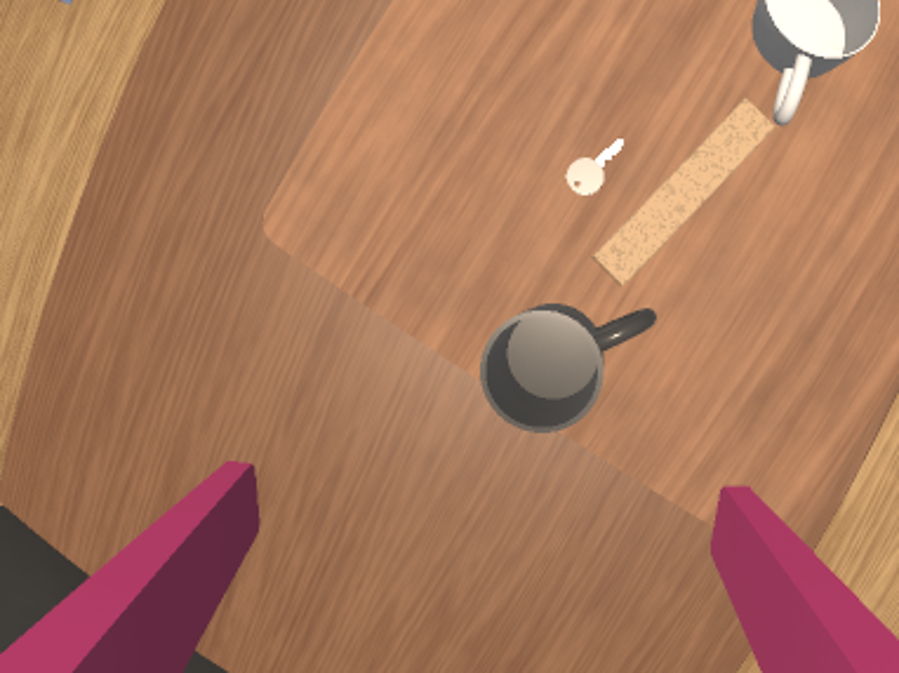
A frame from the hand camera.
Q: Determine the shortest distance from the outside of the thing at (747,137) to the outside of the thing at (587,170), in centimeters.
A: Approx. 3.0 centimetres
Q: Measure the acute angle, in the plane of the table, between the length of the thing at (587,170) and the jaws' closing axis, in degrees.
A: Approx. 46 deg
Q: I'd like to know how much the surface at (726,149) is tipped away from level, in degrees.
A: Approx. 0 deg
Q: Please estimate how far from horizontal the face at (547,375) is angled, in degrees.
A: Approx. 0 deg
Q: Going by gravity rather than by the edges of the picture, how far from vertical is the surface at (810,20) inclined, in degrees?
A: Approx. 90 deg
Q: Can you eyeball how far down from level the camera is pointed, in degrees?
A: Approx. 77 deg
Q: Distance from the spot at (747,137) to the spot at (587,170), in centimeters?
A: Approx. 11.8 centimetres
